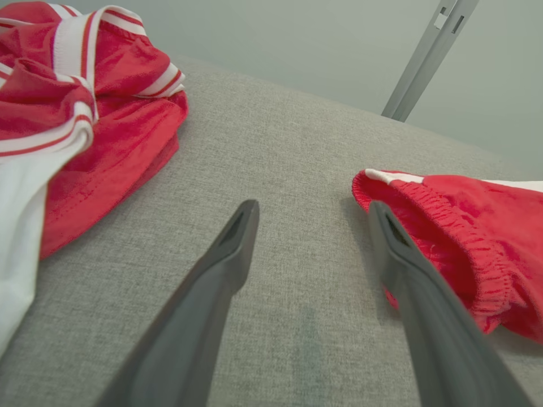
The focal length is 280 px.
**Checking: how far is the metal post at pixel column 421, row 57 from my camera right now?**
567mm

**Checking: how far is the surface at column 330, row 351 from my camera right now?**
136mm

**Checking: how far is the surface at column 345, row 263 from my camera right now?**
170mm

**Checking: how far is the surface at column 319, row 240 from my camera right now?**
178mm

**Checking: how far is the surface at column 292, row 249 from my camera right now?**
169mm

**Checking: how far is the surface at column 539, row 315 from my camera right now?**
139mm

